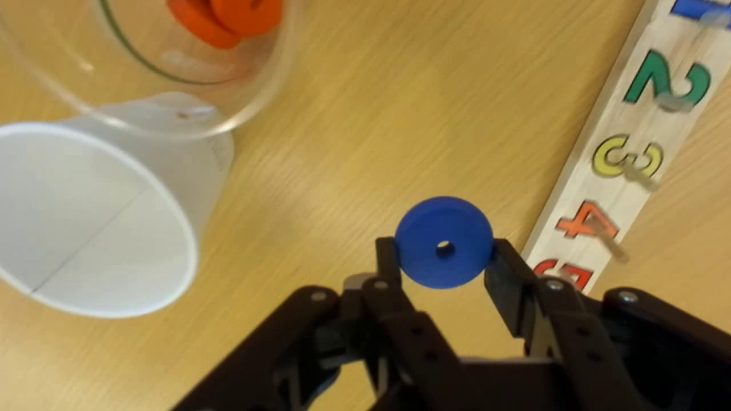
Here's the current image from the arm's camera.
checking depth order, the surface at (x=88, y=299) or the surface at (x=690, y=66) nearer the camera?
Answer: The surface at (x=88, y=299)
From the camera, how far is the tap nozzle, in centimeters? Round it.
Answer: Not found
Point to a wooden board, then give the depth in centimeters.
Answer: (x=641, y=121), 23 cm
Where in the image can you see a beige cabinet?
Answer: Not in this picture
